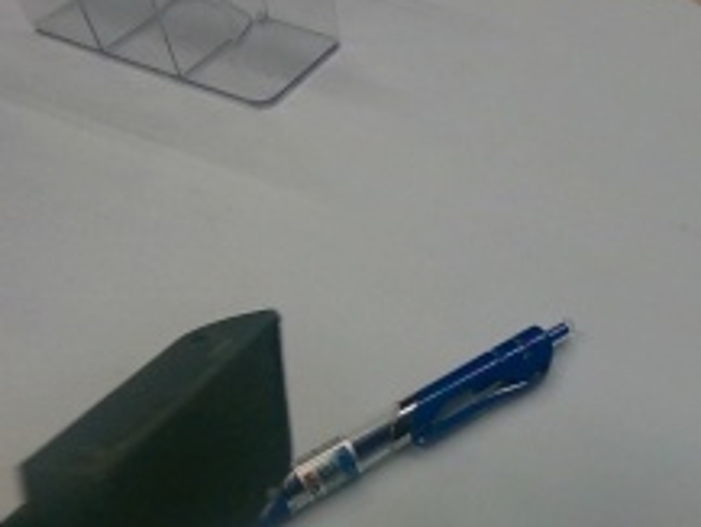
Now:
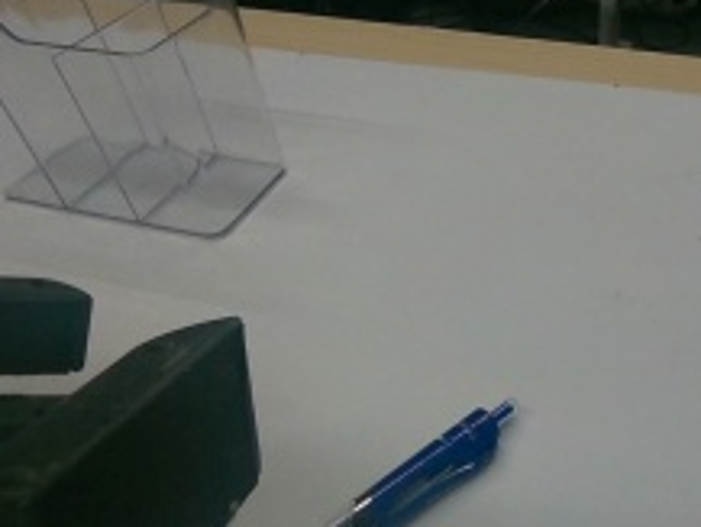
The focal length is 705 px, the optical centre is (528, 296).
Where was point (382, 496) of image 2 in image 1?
[428, 403]
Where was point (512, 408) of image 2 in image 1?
[567, 331]
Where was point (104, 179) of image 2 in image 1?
[146, 25]
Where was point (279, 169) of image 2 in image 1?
[332, 42]
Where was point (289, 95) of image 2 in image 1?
out of view
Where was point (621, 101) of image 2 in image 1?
out of view
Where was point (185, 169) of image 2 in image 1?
[237, 26]
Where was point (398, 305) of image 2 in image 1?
[452, 205]
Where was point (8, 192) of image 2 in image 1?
[39, 24]
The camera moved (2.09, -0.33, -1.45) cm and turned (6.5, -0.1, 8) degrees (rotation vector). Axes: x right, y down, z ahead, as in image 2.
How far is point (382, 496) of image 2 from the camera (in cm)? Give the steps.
Same point in image 1: (428, 403)
Lens distortion: small
Corrected for the turn = (428, 403) rotated by (-6.5, 0.1, -8) degrees = (449, 500)
Parallax in x = 449 - 382 = 67 px
Pixels from centre = 449 - 528 = -79 px
Depth = (focal length · move right - pixels from centre · move ahead) / parallax = (705 · 2.09 - (-79) · (-1.45)) / 67 = (1473.45 - 114.55) / 67 = 1358.9 / 67 = 20.3 cm
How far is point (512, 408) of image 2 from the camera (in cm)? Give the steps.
Same point in image 1: (567, 331)
Lens distortion: small
Corrected for the turn = (567, 331) rotated by (-6.5, 0.1, -8) degrees = (579, 406)
Parallax in x = 579 - 512 = 67 px
Pixels from centre = 579 - 528 = 51 px
Depth = (focal length · move right - pixels from centre · move ahead) / parallax = (705 · 2.09 - 51 · (-1.45)) / 67 = (1473.45 - (-73.95)) / 67 = 1547.4 / 67 = 23.1 cm
